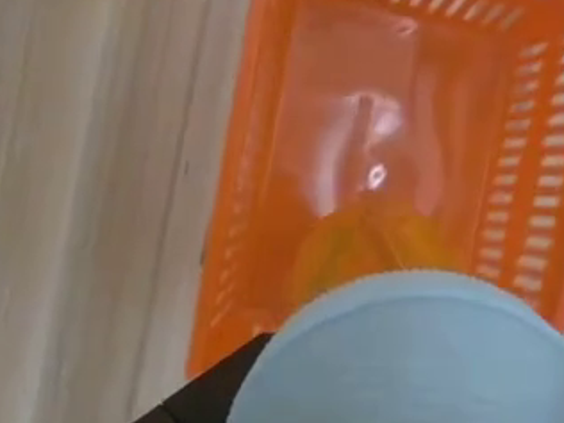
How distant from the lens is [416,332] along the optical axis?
61 millimetres

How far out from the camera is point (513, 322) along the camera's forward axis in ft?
0.200

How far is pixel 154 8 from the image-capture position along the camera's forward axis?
0.216 metres

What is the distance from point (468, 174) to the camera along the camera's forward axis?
0.222 meters

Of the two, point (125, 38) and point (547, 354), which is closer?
point (547, 354)

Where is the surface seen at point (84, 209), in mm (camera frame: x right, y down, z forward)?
(-71, 0, 216)

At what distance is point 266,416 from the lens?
0.063 metres

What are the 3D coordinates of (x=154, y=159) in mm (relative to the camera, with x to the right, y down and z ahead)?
(-46, -18, 218)

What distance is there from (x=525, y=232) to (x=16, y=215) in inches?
7.04

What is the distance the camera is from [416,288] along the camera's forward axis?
0.063 meters

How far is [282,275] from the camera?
0.216m

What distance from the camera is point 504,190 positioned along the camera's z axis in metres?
0.206

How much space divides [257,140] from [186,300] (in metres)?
0.066

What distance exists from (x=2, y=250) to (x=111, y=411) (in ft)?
0.233

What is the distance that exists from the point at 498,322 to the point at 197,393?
4.0cm

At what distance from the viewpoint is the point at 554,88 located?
0.189m

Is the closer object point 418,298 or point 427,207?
point 418,298

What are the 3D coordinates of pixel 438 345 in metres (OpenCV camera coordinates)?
(0.017, 0.015, 0.061)

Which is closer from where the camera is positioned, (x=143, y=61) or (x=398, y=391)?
(x=398, y=391)

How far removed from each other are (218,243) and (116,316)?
66 mm
